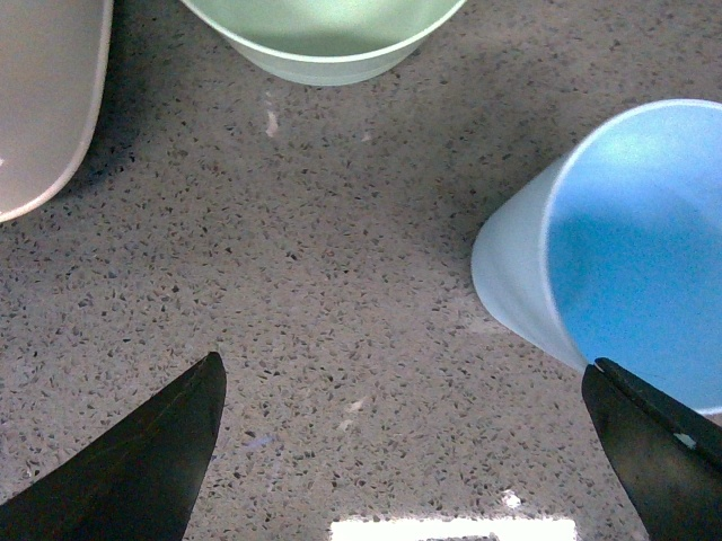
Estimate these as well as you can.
1. Please report the distance between the lens and the spot at <237, 132>.
Approximately 0.185m
2. Tell me the distance from the viewpoint to the spot at <382, 140>.
Approximately 0.191m
3. Depth to the spot at <222, 450>, please.
Approximately 0.178m
